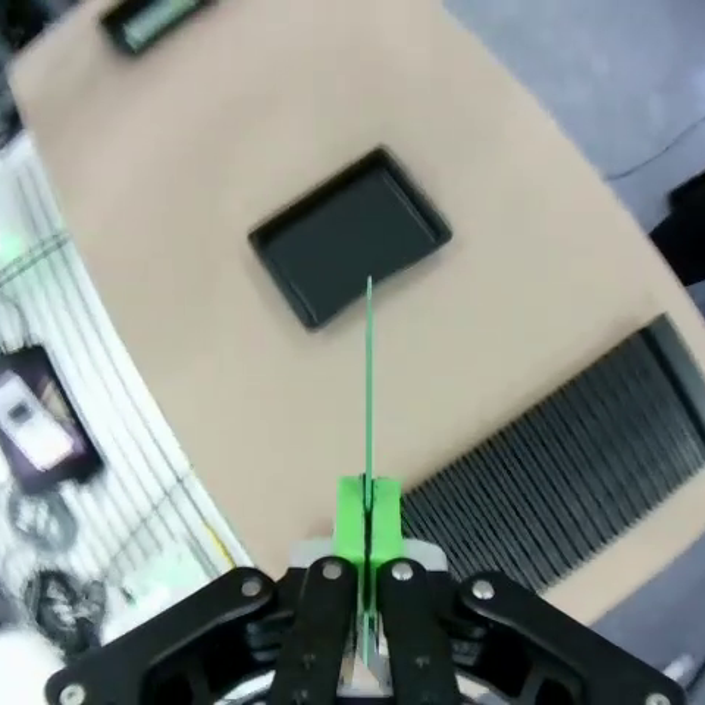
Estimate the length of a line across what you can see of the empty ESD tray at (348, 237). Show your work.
Physical span ~ 12.8 cm
Edge pixels: (318, 189), (379, 281)
Apparent span = sqrt((379 - 318)**2 + (281 - 189)**2) = 110 px
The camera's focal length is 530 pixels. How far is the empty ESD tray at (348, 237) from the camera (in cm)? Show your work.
Depth = focal length * physical span / apparent span = 530 * 12.8 / 110 = 61.7 cm
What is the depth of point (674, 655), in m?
1.29
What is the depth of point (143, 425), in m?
0.74
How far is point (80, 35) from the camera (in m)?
0.67
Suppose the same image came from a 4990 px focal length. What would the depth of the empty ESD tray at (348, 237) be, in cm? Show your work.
Depth = focal length * physical span / apparent span = 4990 * 12.8 / 110 = 580.7 cm
